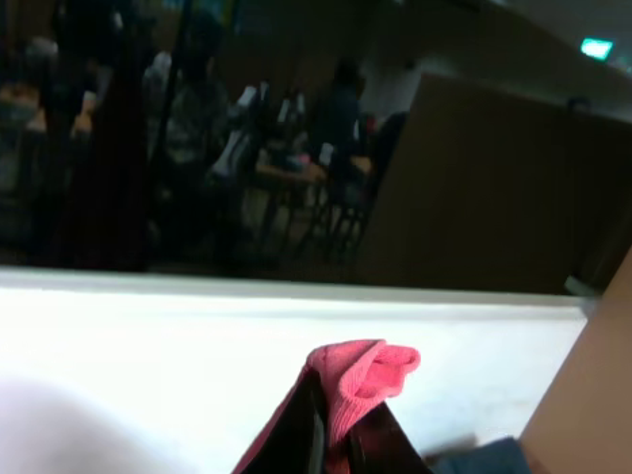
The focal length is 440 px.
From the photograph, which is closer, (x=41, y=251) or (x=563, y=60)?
(x=41, y=251)

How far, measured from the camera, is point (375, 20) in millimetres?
513

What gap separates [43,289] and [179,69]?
10.38 inches

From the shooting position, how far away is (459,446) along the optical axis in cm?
93.7

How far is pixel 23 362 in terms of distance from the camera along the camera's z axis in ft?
1.553

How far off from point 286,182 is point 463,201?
0.299 meters

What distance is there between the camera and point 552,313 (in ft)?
2.841

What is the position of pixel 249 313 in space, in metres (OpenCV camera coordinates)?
(-0.083, 0.097, 0.563)

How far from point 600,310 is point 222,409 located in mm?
803

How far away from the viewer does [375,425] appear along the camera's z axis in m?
0.066

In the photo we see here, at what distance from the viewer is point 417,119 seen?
1.943 feet

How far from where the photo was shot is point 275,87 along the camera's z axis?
506mm

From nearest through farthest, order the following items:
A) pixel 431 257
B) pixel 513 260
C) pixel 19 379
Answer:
pixel 19 379 < pixel 431 257 < pixel 513 260

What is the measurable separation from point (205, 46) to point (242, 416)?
1.599 ft

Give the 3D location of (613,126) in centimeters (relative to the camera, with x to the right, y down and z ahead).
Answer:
(52.6, -19.5, 74.4)

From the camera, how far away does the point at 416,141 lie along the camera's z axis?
1.990 feet

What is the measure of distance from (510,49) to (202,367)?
1.966ft

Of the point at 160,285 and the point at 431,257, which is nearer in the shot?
the point at 160,285

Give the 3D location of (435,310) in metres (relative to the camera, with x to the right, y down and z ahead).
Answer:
(0.195, 0.120, 0.709)

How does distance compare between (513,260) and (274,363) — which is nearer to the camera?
(274,363)

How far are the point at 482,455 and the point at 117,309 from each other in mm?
692

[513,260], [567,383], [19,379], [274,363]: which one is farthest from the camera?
[567,383]

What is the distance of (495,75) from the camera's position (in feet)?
1.993
